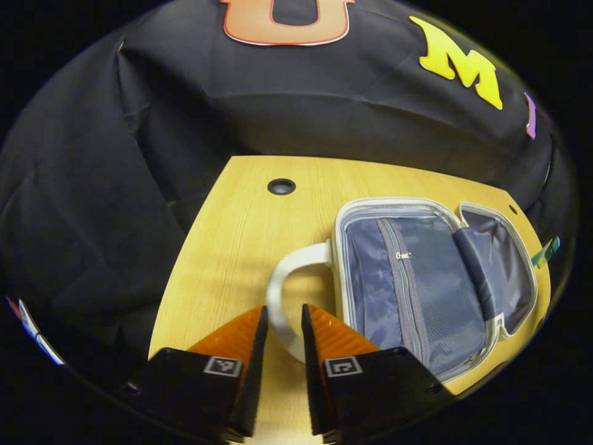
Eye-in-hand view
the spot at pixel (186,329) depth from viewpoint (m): 0.147
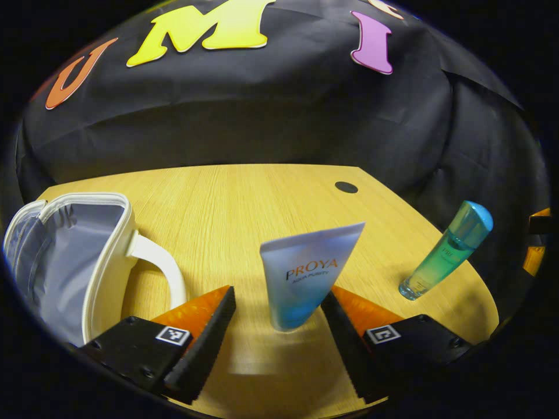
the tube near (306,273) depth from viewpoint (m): 0.081
